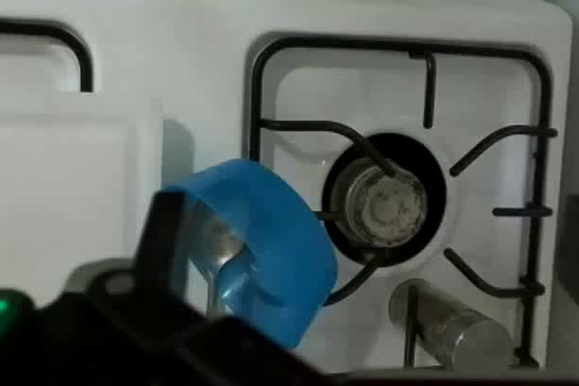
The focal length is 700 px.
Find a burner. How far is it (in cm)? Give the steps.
Location: (388, 208)
Edge pixels: (323, 200), (445, 200)
Apparent size = 445 - 323 = 122 px
Physical size: about 9.5 cm
Distance from the camera = focal length * physical size / apparent size = 700 * 9.5 / 122 = 54.5 cm
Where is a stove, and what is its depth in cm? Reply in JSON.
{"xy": [367, 73], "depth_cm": 49.0}
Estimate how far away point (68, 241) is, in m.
0.40
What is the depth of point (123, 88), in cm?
43.5
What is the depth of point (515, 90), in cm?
51.6
